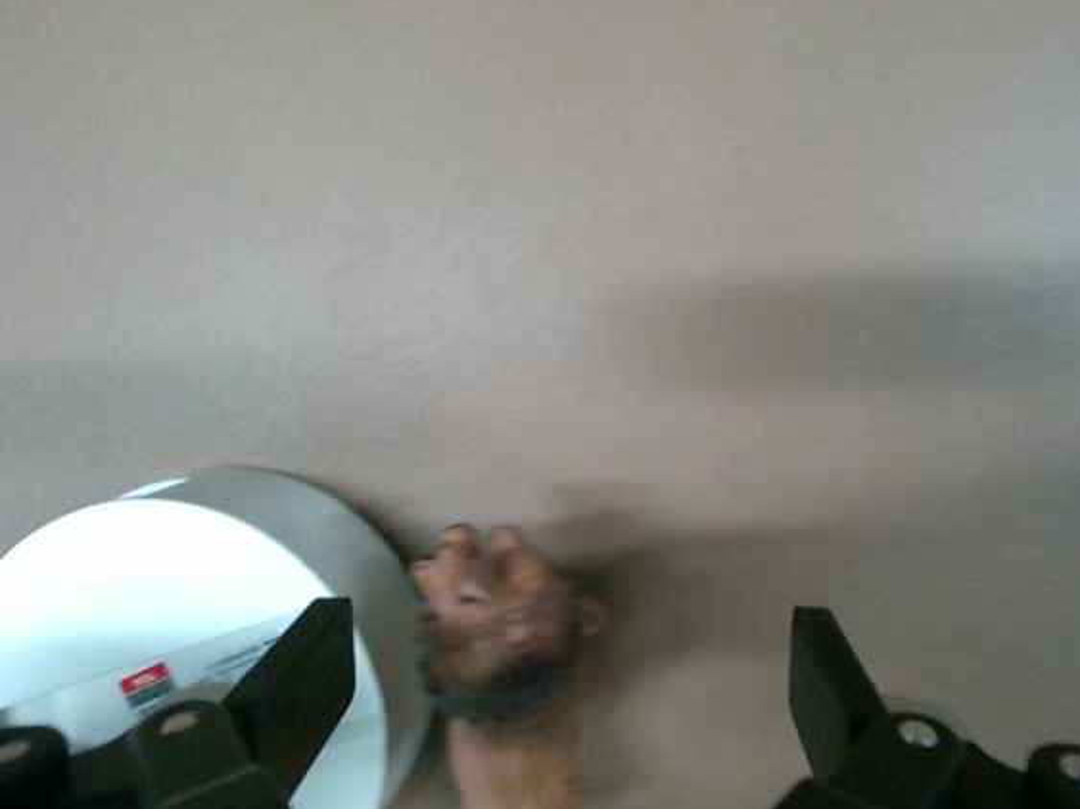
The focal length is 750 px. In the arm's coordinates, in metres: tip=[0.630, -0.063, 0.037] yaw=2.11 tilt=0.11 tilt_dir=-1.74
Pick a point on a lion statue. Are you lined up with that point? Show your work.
Lion statue: pixel (501, 639)
Where the gripper would land: (573, 649)
Error right in the picture ≈ -0.011 m
Error up in the picture ≈ 0.011 m
Picture right, in the arm's axes = (cos(yaw), sin(yaw)) = (cos(2.11), sin(2.11)) = (-0.513, 0.858)
Picture up, in the arm's axes = (-sin(yaw), cos(yaw)) = (-0.858, -0.513)
Move = error right × picture right + error up × picture up = -0.011 × (-0.513, 0.858) + 0.011 × (-0.858, -0.513) = (-0.004, -0.015) m
Target = tip + move = (0.630, -0.063) + (-0.004, -0.015) = (0.626, -0.078) m
Distance to move = √((-0.004)² + (-0.015)²) = 0.016 m
Lined up (within 0.02 m)? 0.016 < 0.02, so yes
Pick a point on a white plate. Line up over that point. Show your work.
White plate: pixel (213, 610)
Where the gripper would land: (573, 649)
Error right in the picture ≈ -0.092 m
Error up in the picture ≈ 0.004 m
Picture right, in the arm's axes = (cos(yaw), sin(yaw)) = (cos(2.11), sin(2.11)) = (-0.513, 0.858)
Picture up, in the arm's axes = (-sin(yaw), cos(yaw)) = (-0.858, -0.513)
Move = error right × picture right + error up × picture up = -0.092 × (-0.513, 0.858) + 0.004 × (-0.858, -0.513) = (0.044, -0.081) m
Target = tip + move = (0.630, -0.063) + (0.044, -0.081) = (0.674, -0.144) m
Distance to move = √(0.044² + (-0.081)²) = 0.092 m
Lined up to begin with (within 0.02 m)? 0.092 ≥ 0.02, so no
